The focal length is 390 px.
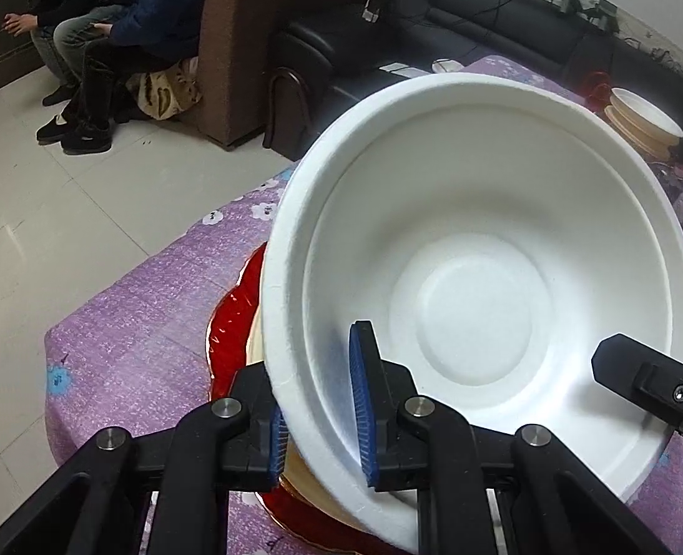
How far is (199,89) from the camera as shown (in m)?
1.309

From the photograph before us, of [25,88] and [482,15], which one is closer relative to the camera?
[482,15]

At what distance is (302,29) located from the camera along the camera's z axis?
1135 mm

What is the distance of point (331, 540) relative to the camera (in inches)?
5.07

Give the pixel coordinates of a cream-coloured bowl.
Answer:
(256,336)

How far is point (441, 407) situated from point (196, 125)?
1.656 meters

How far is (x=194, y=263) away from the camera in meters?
0.240

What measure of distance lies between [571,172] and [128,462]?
0.169m

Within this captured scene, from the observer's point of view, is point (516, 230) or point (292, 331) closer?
point (292, 331)

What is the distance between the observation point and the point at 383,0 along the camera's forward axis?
4.365ft

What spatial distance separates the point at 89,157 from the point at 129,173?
259 mm

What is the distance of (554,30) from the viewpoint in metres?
1.096

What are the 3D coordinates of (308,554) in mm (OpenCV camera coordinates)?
(-13, 134, 150)

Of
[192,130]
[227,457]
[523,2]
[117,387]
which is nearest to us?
[227,457]

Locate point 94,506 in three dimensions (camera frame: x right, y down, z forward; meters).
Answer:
(-0.042, 0.042, 0.049)

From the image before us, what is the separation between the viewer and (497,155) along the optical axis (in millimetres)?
134

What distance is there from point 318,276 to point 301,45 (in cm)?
131.2

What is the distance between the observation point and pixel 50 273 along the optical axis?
1.001 m
